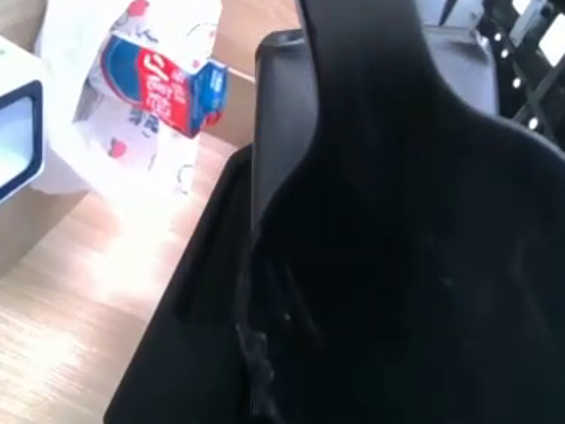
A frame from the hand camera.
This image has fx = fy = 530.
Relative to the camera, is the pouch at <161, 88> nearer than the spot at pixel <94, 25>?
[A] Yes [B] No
[B]
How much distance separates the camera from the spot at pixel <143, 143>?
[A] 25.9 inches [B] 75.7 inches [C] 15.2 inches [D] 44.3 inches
[A]
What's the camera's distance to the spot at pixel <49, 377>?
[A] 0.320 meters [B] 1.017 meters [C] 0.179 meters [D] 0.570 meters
[D]
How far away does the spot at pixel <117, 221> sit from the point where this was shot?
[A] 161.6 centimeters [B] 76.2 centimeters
[B]
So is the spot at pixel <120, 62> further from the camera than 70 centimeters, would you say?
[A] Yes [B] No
[B]
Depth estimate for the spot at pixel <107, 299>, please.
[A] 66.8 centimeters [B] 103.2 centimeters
[A]
